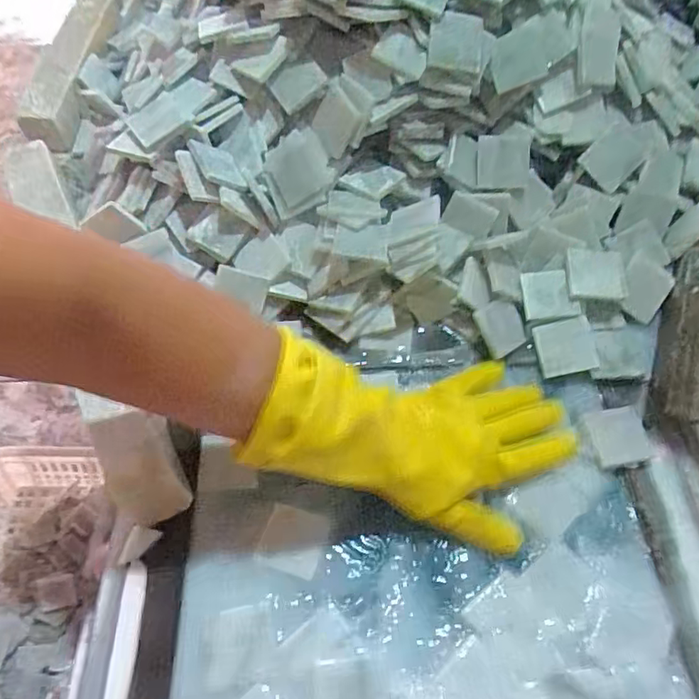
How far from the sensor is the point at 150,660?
0.41 meters

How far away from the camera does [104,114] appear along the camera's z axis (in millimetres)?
643

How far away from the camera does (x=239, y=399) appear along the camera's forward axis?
1.150 ft

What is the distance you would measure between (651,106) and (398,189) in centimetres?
24.5

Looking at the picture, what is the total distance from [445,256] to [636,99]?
0.23m

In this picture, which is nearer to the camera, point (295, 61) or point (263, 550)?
point (263, 550)

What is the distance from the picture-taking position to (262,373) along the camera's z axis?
359 mm

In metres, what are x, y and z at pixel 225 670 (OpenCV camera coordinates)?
(-0.089, 0.230, 0.395)

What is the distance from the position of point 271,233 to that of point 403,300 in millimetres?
148

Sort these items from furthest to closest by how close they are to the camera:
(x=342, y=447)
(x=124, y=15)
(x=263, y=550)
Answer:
(x=124, y=15) → (x=263, y=550) → (x=342, y=447)

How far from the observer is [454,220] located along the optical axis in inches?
21.43

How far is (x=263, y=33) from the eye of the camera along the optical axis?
508mm

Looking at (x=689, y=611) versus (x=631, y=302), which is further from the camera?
(x=631, y=302)

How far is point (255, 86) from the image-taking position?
537 mm

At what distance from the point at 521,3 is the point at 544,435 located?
0.36m

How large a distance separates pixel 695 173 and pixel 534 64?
18.9 centimetres

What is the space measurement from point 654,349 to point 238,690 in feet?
1.47

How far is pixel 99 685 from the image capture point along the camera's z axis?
406 mm

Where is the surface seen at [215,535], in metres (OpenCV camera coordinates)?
(-0.108, 0.151, 0.447)

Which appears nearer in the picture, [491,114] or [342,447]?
[342,447]

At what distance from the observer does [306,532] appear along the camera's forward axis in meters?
0.45

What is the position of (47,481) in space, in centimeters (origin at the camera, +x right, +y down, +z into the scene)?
(-54.9, 23.9, 100.3)

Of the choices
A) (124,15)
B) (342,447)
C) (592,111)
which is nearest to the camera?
(342,447)
